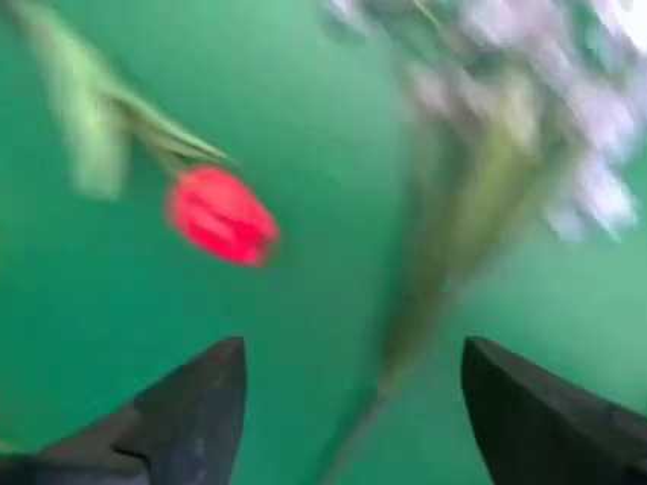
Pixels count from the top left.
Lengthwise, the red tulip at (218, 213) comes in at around 0.053 m.
